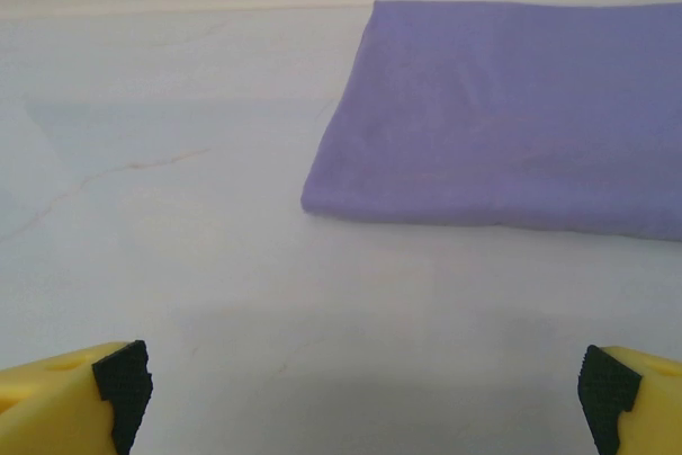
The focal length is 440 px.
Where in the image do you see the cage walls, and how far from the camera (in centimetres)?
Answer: I can't spot any cage walls.
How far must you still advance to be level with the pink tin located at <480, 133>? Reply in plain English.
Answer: This photo doesn't show any pink tin.
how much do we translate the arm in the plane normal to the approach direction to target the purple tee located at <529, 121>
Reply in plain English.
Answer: Slide 9.5 centimetres to the right and 0.4 centimetres up.
